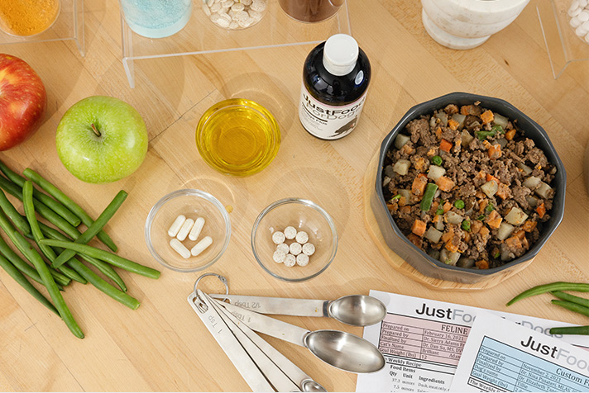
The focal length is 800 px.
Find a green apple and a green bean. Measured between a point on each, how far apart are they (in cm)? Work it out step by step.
Green apple: at (101, 139), depth ≈ 65.3 cm
Green bean: at (106, 258), depth ≈ 66.1 cm
Offset in the image plane ≈ 9.7 cm
Depth offset = 66.1 - 65.3 = 0.8 cm
Distance = √(offset in the image plane² + depth offset²) = √(9.7² + 0.8²) = 9.7 cm
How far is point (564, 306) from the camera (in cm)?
66.8
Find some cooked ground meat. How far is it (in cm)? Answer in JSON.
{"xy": [468, 187], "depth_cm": 63.6}
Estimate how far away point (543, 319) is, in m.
0.670
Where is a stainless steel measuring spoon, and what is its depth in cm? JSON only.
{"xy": [316, 307], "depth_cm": 66.3}
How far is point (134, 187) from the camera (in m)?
0.691
